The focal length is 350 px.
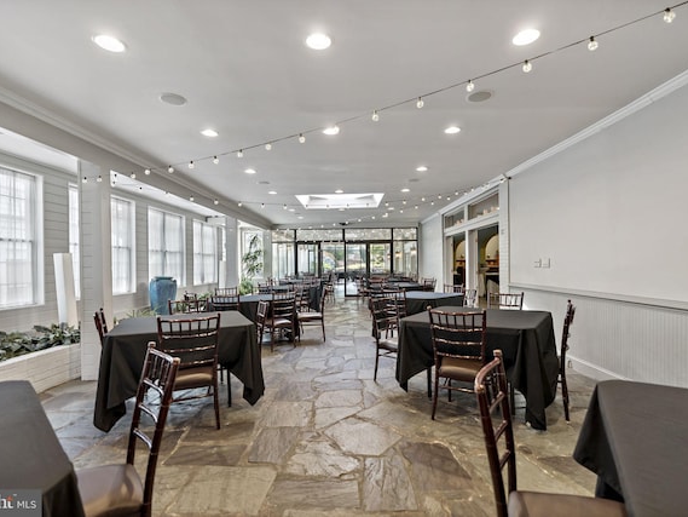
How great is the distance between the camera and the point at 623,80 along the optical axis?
3.04 m

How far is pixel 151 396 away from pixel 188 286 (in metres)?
6.60

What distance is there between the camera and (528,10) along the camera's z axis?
6.99 ft

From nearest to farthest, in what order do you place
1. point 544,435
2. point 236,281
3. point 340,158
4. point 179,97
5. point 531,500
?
1. point 531,500
2. point 544,435
3. point 179,97
4. point 340,158
5. point 236,281

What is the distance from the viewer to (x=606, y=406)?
1393 millimetres

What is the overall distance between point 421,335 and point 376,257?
10573mm

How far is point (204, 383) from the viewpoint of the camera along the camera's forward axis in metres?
2.83

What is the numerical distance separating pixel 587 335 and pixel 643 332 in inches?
32.9

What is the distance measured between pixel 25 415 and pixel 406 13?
2.78m

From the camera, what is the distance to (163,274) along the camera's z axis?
8858mm

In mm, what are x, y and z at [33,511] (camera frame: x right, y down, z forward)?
(-759, 617, 855)

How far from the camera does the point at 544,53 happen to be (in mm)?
2598

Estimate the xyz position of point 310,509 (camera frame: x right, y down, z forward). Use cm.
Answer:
(-19, 140, 196)

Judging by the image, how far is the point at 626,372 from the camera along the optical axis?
11.8 feet

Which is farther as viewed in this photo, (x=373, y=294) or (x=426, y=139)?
(x=373, y=294)

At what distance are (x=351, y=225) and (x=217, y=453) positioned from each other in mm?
11317

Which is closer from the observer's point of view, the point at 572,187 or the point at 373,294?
the point at 572,187

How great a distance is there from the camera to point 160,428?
1.40m

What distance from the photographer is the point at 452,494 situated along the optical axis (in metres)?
2.05

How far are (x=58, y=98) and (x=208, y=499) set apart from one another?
366 cm

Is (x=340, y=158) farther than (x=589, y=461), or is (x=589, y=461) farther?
(x=340, y=158)

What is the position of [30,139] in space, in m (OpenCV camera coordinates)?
(-3.12, -1.18, 3.49)

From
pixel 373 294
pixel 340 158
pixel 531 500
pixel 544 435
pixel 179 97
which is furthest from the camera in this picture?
pixel 373 294
